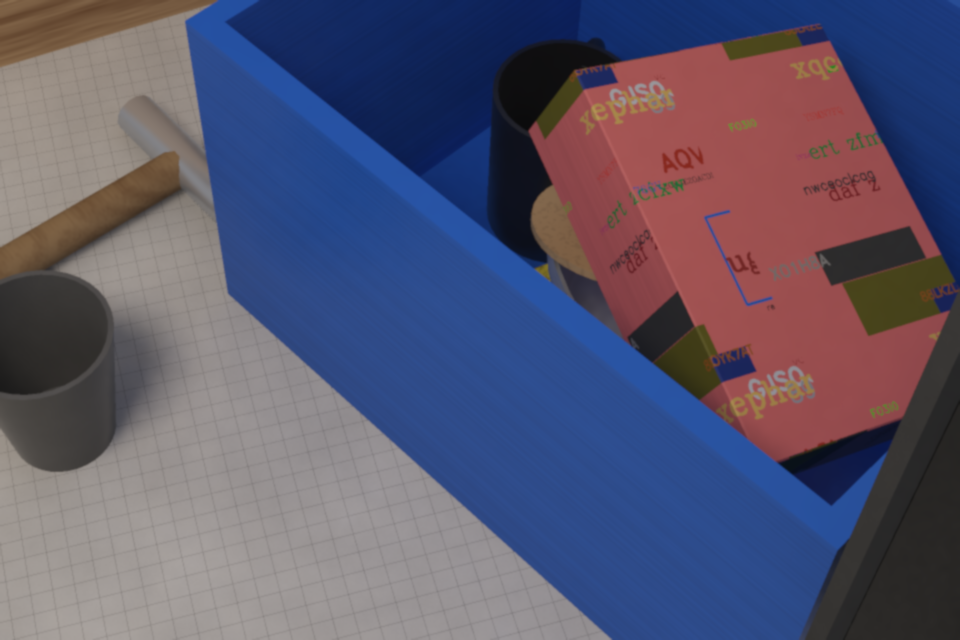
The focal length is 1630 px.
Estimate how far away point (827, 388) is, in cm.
74.0
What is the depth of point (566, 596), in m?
0.86
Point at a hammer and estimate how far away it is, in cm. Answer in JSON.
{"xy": [120, 195], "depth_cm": 98.1}
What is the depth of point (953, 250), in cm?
91.9
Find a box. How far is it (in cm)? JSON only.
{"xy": [753, 237], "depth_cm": 76.1}
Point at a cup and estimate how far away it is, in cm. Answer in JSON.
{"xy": [49, 357], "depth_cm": 90.5}
